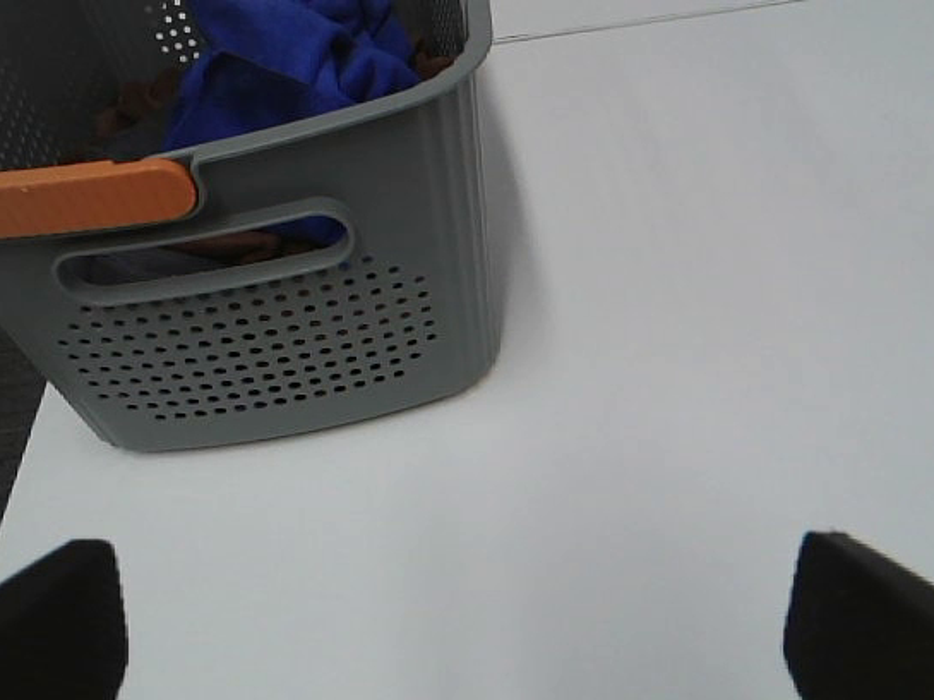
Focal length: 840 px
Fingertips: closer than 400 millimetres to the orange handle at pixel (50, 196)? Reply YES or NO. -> YES.
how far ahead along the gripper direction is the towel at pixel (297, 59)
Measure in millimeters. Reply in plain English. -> Counting only the direction the gripper points, the towel at pixel (297, 59) is ahead of the jaw tips by 427 millimetres.
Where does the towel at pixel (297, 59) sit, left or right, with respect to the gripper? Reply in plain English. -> For alignment with the towel at pixel (297, 59), the direction of travel is left.
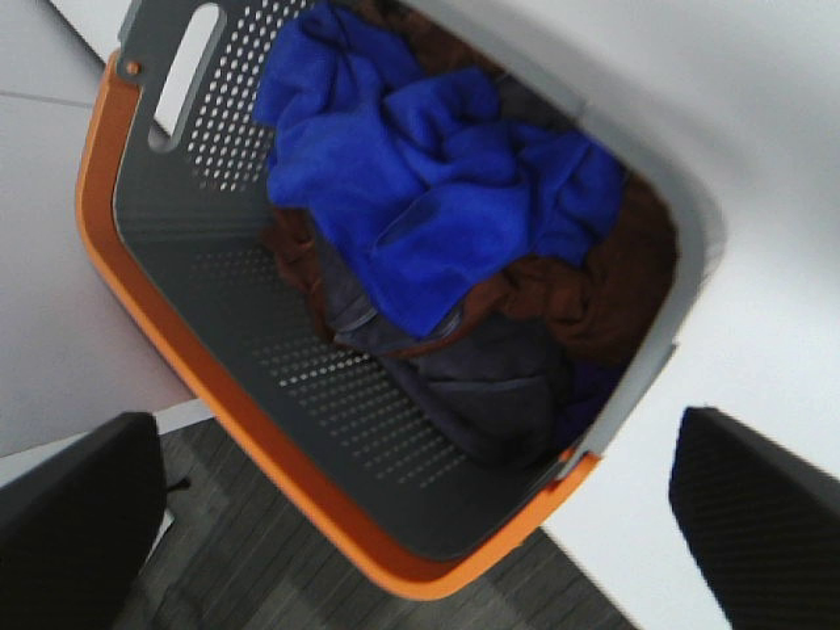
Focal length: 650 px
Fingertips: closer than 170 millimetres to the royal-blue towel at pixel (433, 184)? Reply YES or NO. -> NO.
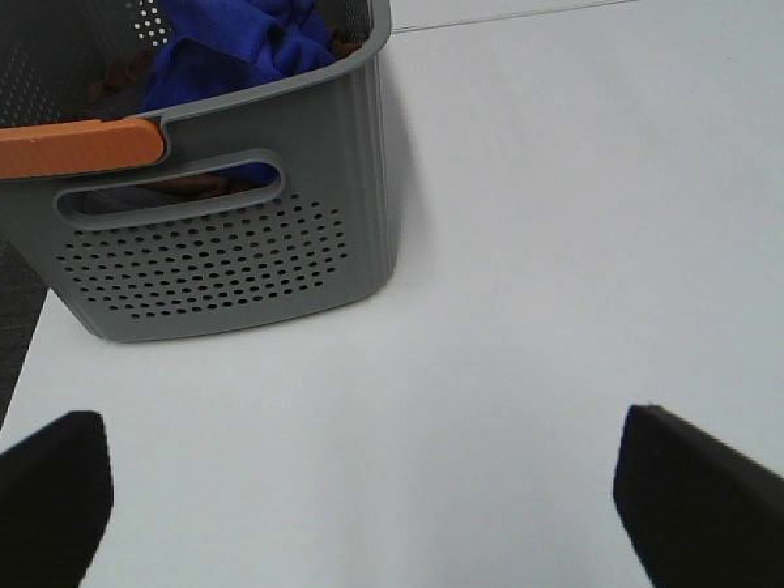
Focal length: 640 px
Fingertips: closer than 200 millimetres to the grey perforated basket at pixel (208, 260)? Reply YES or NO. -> NO.
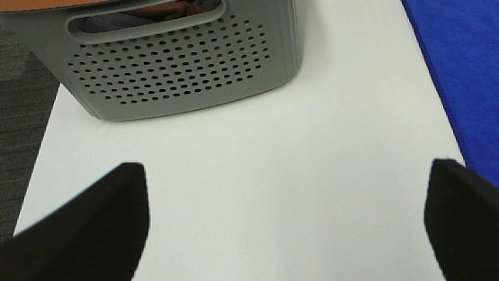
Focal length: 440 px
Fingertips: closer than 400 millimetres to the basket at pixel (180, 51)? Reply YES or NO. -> YES.
